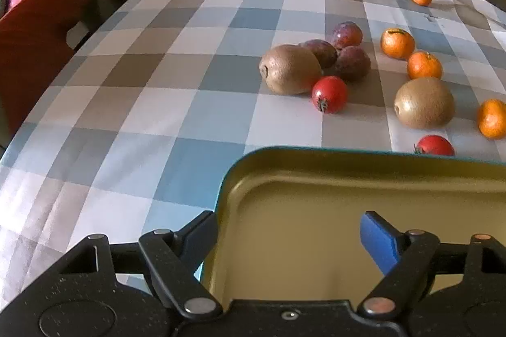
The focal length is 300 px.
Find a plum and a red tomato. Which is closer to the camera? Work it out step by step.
Plum: pixel (345, 33), depth ≈ 33.4 cm
Red tomato: pixel (328, 94), depth ≈ 26.3 cm
Depths: 26.3 < 33.4
Answer: red tomato
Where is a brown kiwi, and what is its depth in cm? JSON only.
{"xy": [425, 103], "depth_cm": 24.9}
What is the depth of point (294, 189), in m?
0.228
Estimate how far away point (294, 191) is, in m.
0.228
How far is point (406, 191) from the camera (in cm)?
23.0
